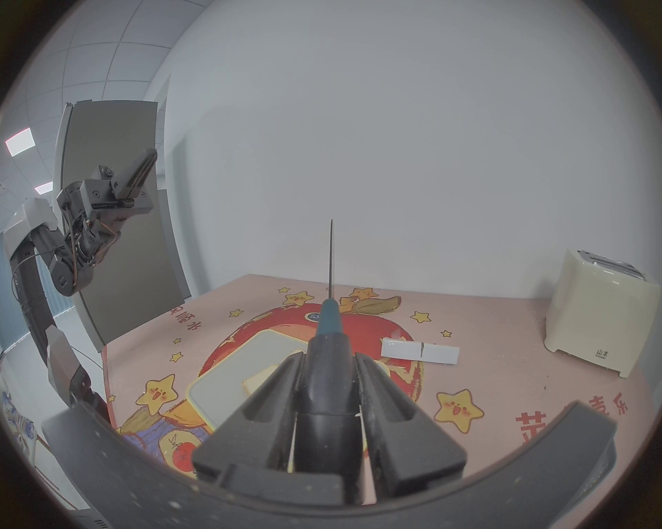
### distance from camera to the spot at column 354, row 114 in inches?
14.7 inches

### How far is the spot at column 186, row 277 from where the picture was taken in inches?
46.0 inches

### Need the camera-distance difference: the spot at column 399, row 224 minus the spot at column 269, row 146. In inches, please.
-3.5 inches

